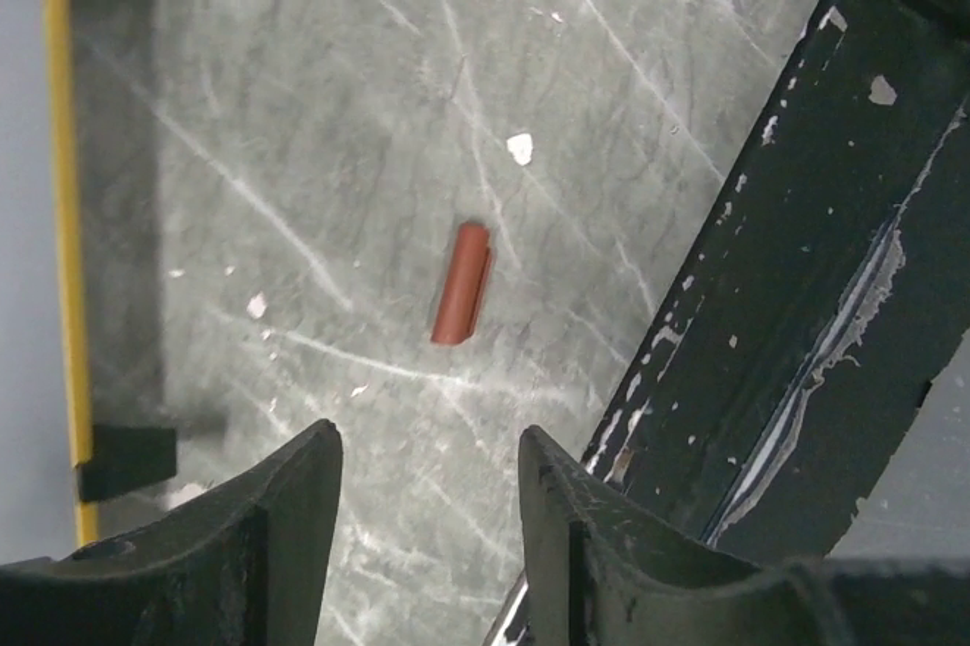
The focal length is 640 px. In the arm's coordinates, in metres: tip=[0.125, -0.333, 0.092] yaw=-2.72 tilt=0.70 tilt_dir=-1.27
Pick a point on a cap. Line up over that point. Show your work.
Cap: pixel (462, 281)
Going straight down, the gripper lands at: (415, 360)
Gap right in the picture ≈ 0.015 m
Gap up in the picture ≈ 0.029 m
Picture right, in the arm's axes = (cos(yaw), sin(yaw)) = (cos(-2.72), sin(-2.72)) = (-0.912, -0.409)
Picture up, in the arm's axes = (-sin(yaw), cos(yaw)) = (0.409, -0.912)
Move = gap right · picture right + gap up · picture up = 0.015 · (-0.912, -0.409) + 0.029 · (0.409, -0.912) = (-0.002, -0.033) m
Goal = tip + move = (0.125, -0.333) + (-0.002, -0.033) = (0.123, -0.366) m
Length of the move = √((-0.002)² + (-0.033)²) = 0.033 m
Lined up before the move (within 0.02 m)? 0.033 ≥ 0.02, so no
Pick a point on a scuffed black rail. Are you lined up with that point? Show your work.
Scuffed black rail: pixel (831, 294)
Going straight down, the gripper lands at: (415, 360)
Gap right in the picture ≈ 0.157 m
Gap up in the picture ≈ 0.024 m
Picture right, in the arm's axes = (cos(yaw), sin(yaw)) = (cos(-2.72), sin(-2.72)) = (-0.912, -0.409)
Picture up, in the arm's axes = (-sin(yaw), cos(yaw)) = (0.409, -0.912)
Move = gap right · picture right + gap up · picture up = 0.157 · (-0.912, -0.409) + 0.024 · (0.409, -0.912) = (-0.133, -0.086) m
Goal = tip + move = (0.125, -0.333) + (-0.133, -0.086) = (-0.008, -0.419) m
Length of the move = √((-0.133)² + (-0.086)²) = 0.158 m
Lined up (within 0.02 m)? 0.158 ≥ 0.02, so no
